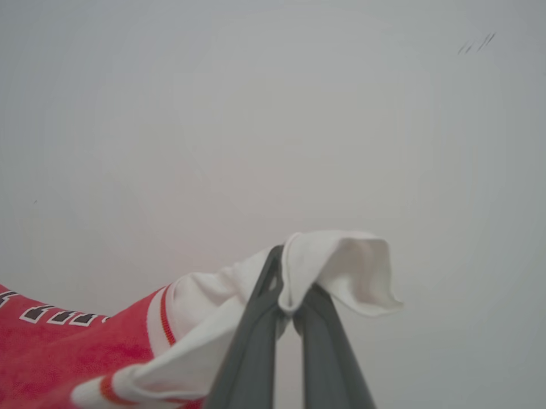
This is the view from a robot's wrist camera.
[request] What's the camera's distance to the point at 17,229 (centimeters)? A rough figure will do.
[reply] 41 cm.
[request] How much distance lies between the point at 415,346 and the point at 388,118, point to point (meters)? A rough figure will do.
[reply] 0.27 m.
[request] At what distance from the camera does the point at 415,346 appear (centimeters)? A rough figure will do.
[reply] 31 cm.
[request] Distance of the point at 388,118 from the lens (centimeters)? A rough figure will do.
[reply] 35 cm.
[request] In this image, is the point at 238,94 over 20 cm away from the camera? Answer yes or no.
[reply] Yes.
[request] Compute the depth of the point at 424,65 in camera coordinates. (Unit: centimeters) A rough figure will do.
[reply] 36 cm.
